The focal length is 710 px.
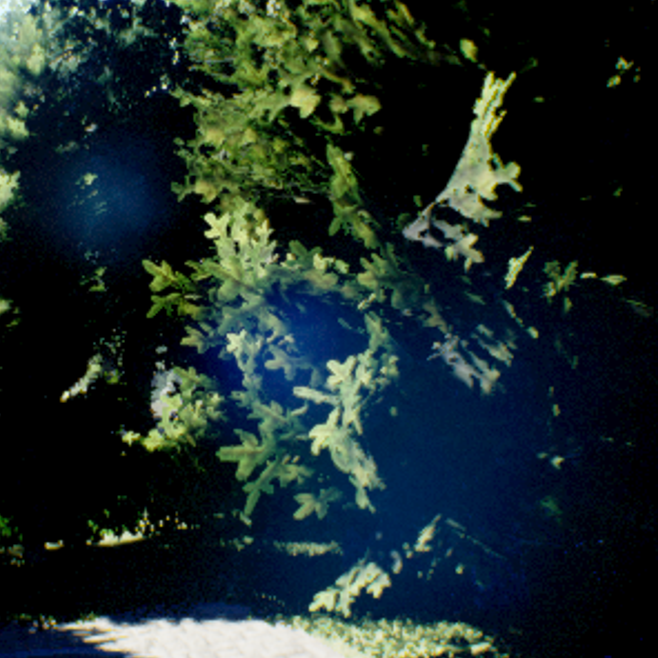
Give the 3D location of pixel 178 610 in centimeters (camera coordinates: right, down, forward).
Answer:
(-319, 569, 1479)

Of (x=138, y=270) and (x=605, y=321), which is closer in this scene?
(x=605, y=321)

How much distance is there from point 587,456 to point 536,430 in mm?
2383

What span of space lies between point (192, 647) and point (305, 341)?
18.6ft

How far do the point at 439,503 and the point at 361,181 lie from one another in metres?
6.35

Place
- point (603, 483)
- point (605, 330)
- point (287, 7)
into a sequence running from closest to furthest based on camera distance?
1. point (605, 330)
2. point (603, 483)
3. point (287, 7)

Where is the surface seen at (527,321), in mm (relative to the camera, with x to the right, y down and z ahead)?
(2836, -197, 11644)

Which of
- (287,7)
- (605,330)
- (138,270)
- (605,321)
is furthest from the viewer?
(138,270)

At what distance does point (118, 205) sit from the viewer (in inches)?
1163

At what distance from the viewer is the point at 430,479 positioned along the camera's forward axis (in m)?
13.6

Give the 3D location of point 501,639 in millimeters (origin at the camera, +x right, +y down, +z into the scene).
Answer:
(2612, 5001, 13071)

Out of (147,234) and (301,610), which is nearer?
(301,610)

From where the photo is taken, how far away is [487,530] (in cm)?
1198

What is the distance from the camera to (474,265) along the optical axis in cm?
1410

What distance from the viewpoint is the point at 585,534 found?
888 inches

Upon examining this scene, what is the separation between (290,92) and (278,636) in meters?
11.3

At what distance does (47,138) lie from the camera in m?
20.1

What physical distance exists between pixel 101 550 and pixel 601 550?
13.6 meters

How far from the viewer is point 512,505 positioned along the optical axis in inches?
505

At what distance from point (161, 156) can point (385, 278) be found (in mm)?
22709

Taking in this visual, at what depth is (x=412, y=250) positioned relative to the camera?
42.1ft

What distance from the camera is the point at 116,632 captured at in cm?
1326

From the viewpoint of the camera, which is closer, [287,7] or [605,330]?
[605,330]
